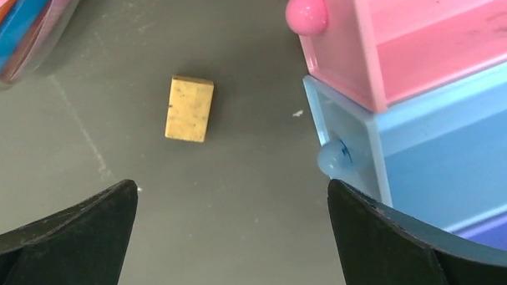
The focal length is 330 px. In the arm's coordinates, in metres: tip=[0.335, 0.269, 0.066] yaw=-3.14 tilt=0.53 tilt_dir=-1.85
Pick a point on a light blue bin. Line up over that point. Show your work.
Light blue bin: at (429, 156)
Spot straight below the gripper: (218, 146)
Error right in the image ~ 0.140 m
Error up in the image ~ -0.011 m
Image right, in the arm's axes = (cos(yaw), sin(yaw)) = (cos(-3.14), sin(-3.14)) = (-1.000, -0.002)
Image up, in the arm's axes = (-sin(yaw), cos(yaw)) = (0.002, -1.000)
Move = error right * image right + error up * image up = 0.140 * (-1.000, -0.002) + (-0.011) * (0.002, -1.000) = (-0.140, 0.011) m
New position = tip + move = (0.335, 0.269) + (-0.140, 0.011) = (0.195, 0.280) m
Distance to move = sqrt((-0.140)**2 + 0.011**2) = 0.140 m
Lined up before moving (within 0.02 m)? 0.140 >= 0.02, so no
